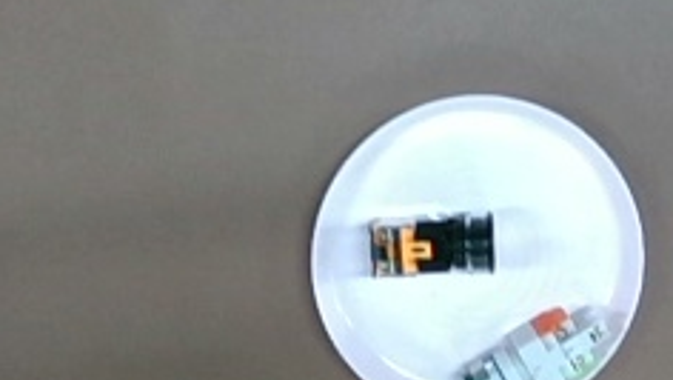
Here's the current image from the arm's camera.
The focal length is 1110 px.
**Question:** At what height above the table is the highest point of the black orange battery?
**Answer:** 3.7cm

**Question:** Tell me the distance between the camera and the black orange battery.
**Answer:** 59.1cm

